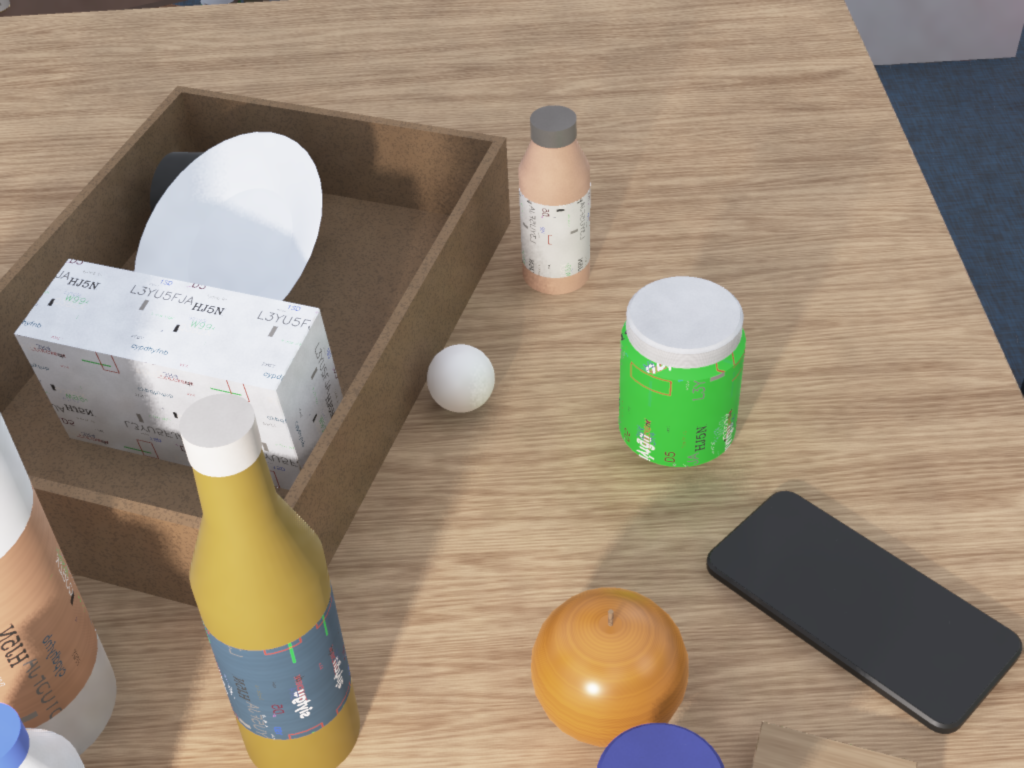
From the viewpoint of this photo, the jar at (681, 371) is 75.6 cm away.
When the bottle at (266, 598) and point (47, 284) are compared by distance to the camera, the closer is the bottle at (266, 598).
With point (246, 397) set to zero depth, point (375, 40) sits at 44.1 cm.
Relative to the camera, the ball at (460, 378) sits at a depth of 82.5 cm.
